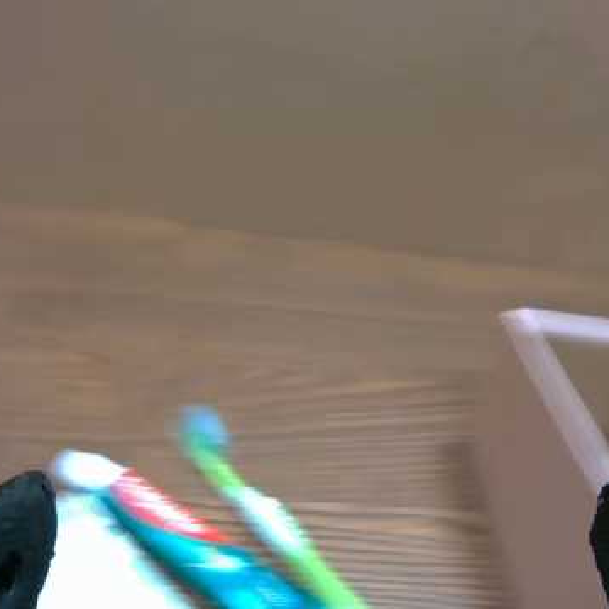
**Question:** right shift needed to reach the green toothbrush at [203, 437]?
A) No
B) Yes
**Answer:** A) No

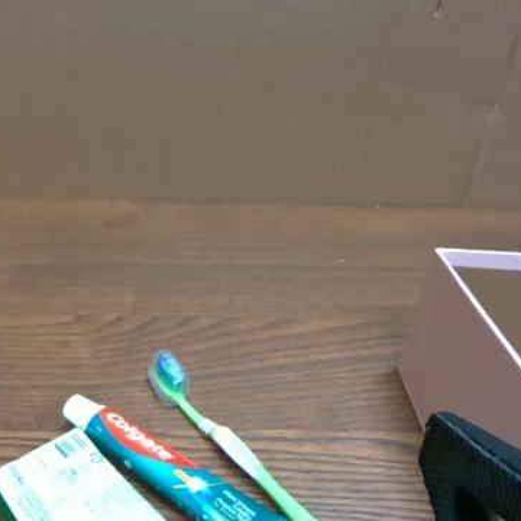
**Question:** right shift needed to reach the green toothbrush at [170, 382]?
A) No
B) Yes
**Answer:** A) No

